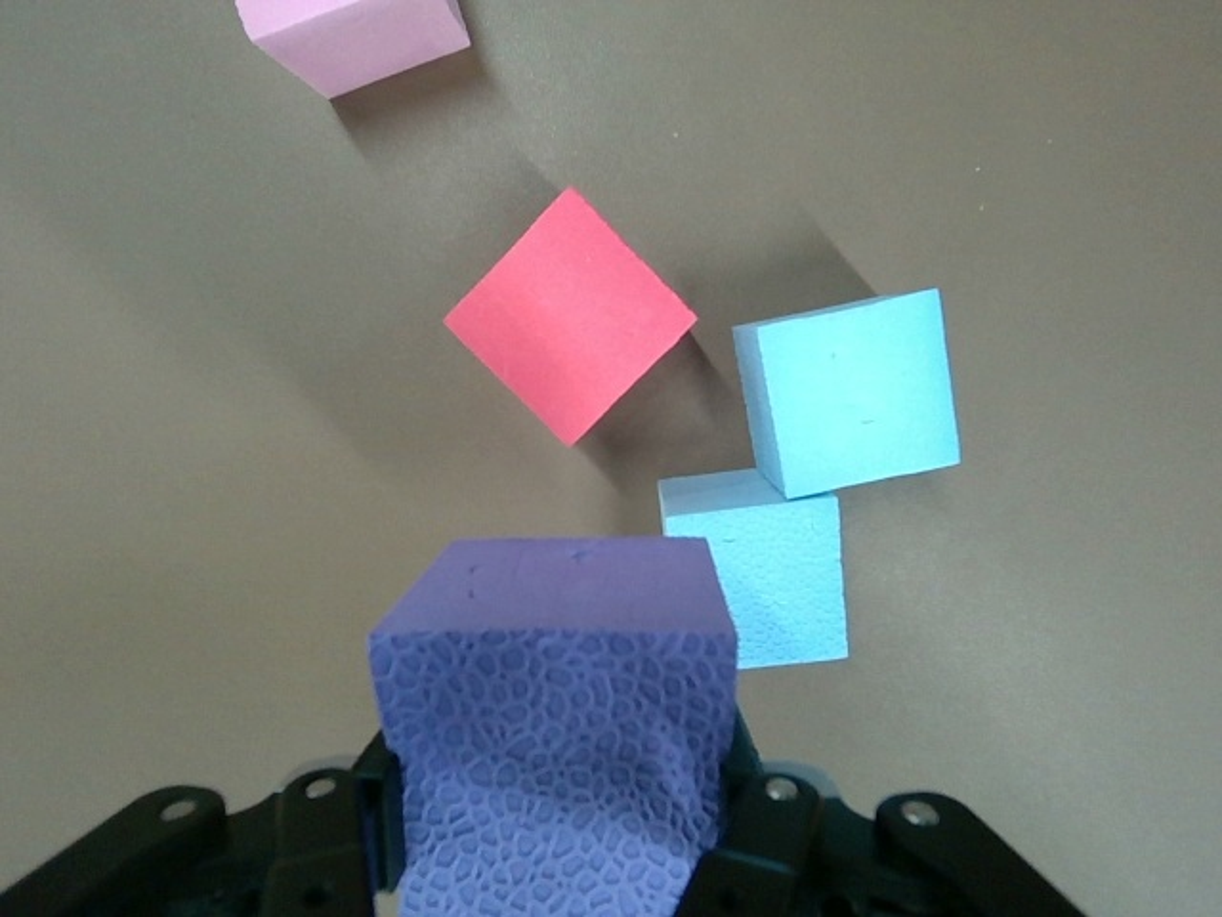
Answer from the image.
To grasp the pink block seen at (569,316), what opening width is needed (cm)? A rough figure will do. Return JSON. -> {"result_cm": 6}
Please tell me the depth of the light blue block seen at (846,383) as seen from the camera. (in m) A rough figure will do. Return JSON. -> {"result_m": 0.25}
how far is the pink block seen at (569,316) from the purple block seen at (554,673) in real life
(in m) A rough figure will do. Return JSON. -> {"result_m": 0.15}
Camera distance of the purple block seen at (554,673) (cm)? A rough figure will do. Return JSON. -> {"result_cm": 12}
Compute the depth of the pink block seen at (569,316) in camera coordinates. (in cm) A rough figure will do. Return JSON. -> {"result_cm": 24}
